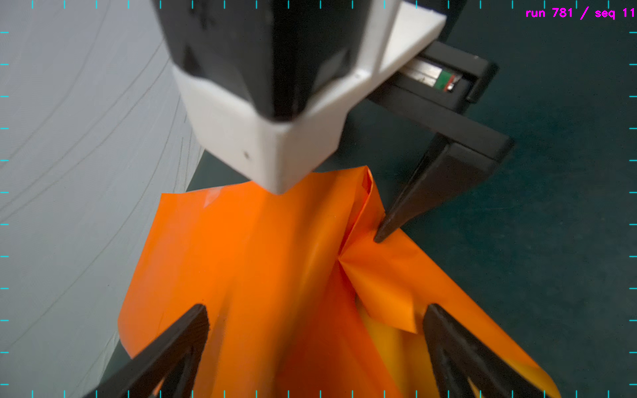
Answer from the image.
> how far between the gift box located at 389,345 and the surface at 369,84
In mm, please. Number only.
126
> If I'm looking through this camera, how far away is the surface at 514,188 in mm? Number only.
125
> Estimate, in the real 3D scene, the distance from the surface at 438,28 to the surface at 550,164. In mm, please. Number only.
98
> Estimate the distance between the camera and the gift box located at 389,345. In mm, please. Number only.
123
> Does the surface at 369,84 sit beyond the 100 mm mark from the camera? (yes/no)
no
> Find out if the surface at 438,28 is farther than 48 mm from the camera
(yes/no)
yes
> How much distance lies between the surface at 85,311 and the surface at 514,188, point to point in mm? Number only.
556
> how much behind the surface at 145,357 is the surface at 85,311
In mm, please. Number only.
285
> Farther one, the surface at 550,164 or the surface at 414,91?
surface at 550,164
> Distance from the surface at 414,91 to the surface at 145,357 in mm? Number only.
123
